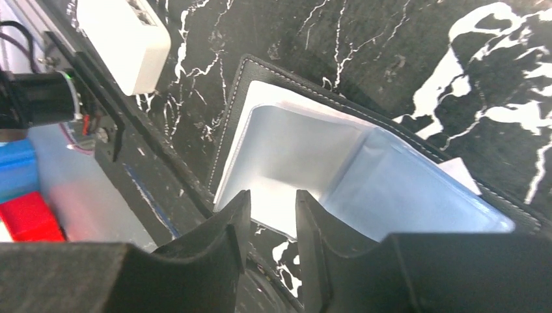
farther from camera (the point at x=318, y=17 vs the point at x=131, y=161): the point at x=131, y=161
point-to-point distance the point at x=526, y=119–the point at x=131, y=161: 35.9 centimetres
depth of the point at x=526, y=119: 10.9 centimetres
the point at x=55, y=187 / the point at x=318, y=17 distance: 69.4 centimetres
estimated depth of the point at x=286, y=139: 14.1 centimetres
sensor-to-point at x=111, y=152 distance: 35.3 centimetres
